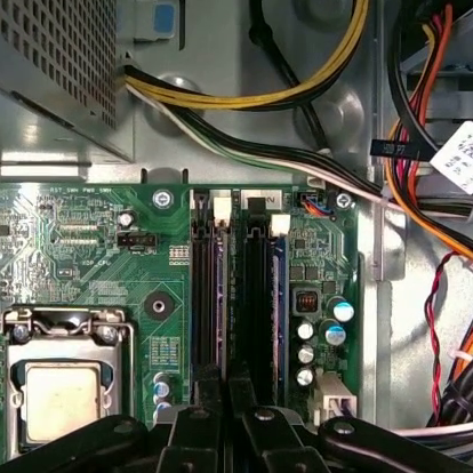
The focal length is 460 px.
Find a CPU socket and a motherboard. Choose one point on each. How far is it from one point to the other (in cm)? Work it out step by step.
CPU socket: pixel (71, 359), depth ≈ 18.0 cm
Motherboard: pixel (7, 315), depth ≈ 18.0 cm
Difference in the image plane ≈ 3.1 cm
Depth difference = 18.0 − 18.0 = 0.0 cm
Straight-line distance = √(difference in the image plane² + depth difference²) = √(3.1² + 0.0²) = 3.1 cm
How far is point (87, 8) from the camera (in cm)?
11.6
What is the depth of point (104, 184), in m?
0.185
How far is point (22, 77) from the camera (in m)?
0.073
